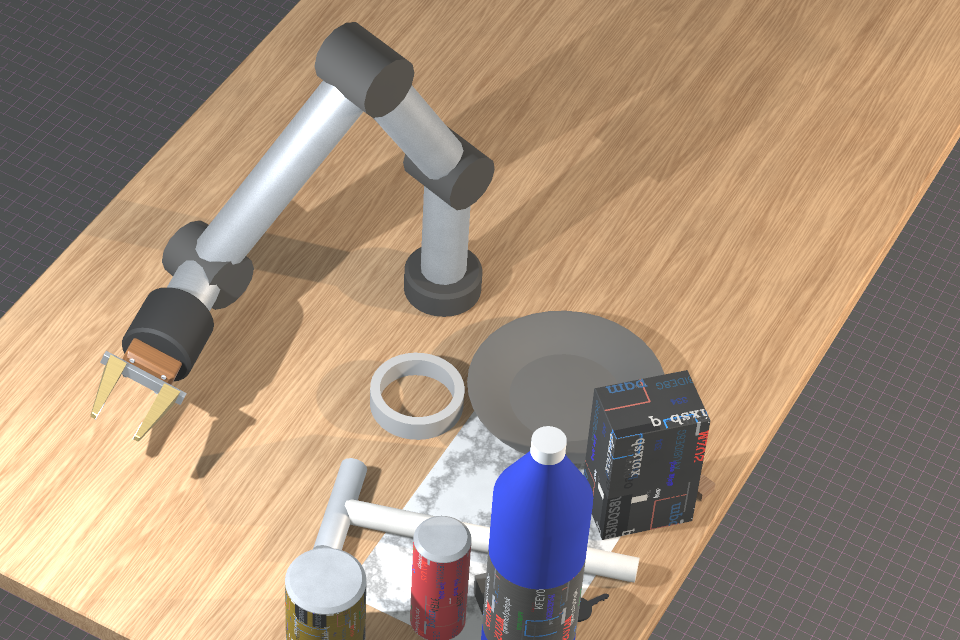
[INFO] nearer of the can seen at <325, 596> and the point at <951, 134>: the can seen at <325, 596>
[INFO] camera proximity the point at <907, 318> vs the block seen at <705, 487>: the block seen at <705, 487>
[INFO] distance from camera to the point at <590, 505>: 2.17 m
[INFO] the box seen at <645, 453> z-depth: 2.35 m
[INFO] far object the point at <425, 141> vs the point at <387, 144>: the point at <387, 144>
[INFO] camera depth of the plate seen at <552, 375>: 2.57 m
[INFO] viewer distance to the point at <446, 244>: 2.56 m
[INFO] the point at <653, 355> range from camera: 2.57 m
